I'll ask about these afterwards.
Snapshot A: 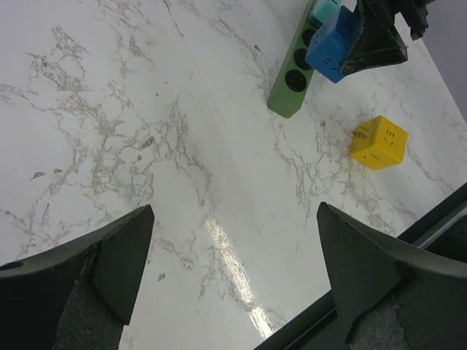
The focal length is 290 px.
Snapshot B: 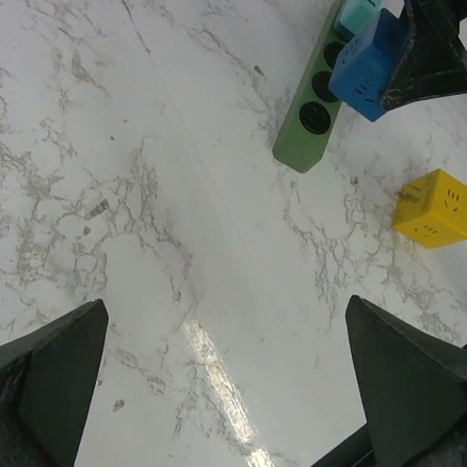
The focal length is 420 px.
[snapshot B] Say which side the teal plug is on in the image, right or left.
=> right
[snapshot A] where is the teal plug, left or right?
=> right
